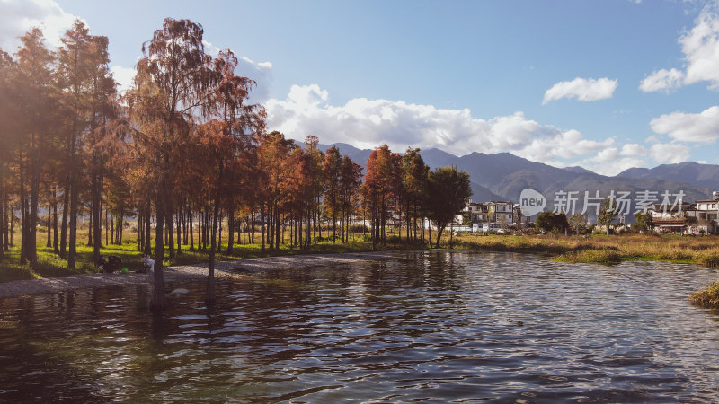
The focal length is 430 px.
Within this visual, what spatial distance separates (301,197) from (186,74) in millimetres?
38516

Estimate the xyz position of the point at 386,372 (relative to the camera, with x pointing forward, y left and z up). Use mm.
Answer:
(13047, -806, -5175)

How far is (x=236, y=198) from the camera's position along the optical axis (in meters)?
23.3

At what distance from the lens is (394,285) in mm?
32938

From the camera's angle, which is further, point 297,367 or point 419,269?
point 419,269

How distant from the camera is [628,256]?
197ft

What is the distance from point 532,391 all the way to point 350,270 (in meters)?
32.9

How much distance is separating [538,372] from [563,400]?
235 centimetres

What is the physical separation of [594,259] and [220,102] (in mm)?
53055

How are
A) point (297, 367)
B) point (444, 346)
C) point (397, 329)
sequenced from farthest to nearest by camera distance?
point (397, 329)
point (444, 346)
point (297, 367)

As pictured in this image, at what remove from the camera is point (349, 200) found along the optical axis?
78875mm

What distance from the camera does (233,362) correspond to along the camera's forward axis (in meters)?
13.9

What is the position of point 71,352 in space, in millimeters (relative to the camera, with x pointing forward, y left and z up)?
(14750, 9896, -5172)

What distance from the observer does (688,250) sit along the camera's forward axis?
55.8 m

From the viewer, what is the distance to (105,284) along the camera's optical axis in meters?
30.7

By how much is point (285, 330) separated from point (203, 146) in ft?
31.0

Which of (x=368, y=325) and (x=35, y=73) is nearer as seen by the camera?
(x=368, y=325)

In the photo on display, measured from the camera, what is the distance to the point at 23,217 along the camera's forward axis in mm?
39031

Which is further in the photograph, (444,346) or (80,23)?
(80,23)

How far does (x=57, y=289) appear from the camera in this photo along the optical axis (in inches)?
1100

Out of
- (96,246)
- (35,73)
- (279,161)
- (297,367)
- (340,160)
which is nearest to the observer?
(297,367)

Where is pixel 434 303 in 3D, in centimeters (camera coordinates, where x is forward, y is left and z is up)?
(2550, -446, -606)

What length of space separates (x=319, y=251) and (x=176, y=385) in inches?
2096
